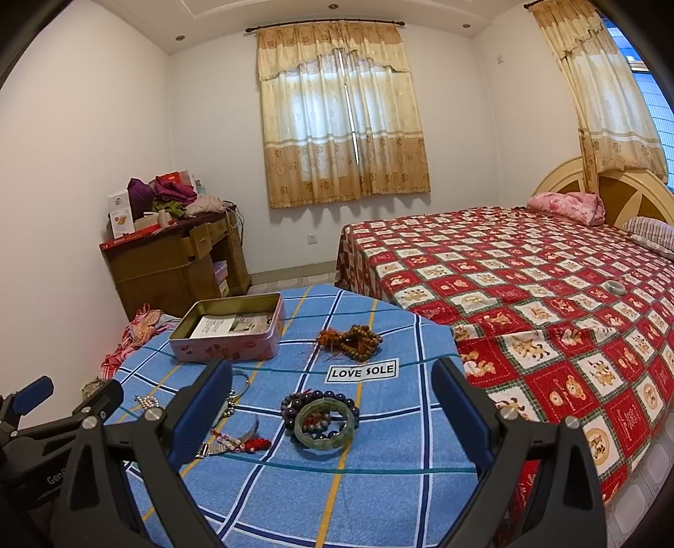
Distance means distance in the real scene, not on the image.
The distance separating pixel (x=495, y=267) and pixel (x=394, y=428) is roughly 57.1 centimetres.
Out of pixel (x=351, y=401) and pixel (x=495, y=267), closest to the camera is pixel (x=351, y=401).
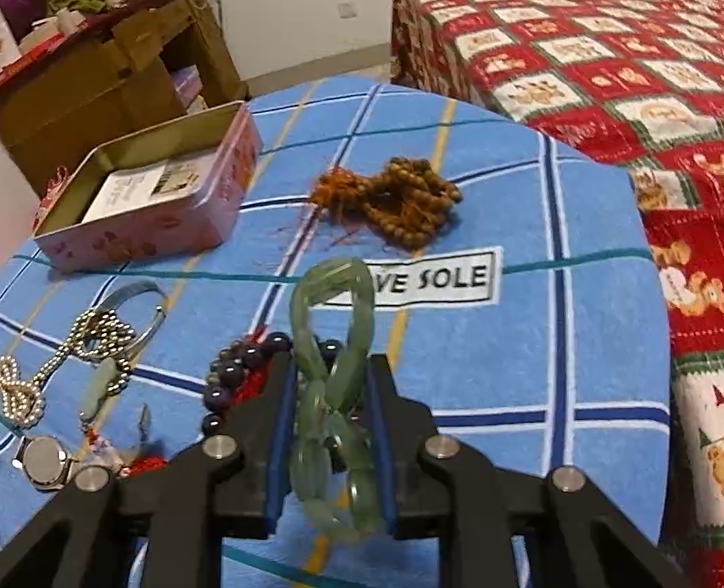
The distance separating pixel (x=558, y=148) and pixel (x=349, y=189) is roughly 14.2 centimetres.
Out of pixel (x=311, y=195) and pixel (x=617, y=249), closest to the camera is pixel (x=617, y=249).
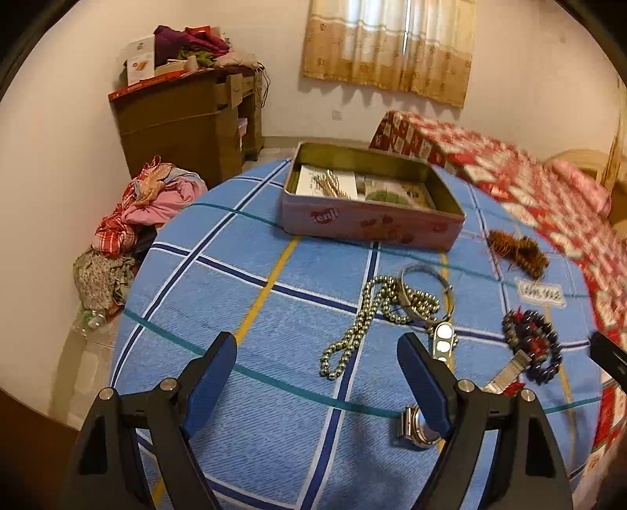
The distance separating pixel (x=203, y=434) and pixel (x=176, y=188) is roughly 110.4 centimetres.
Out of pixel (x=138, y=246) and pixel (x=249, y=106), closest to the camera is pixel (x=138, y=246).
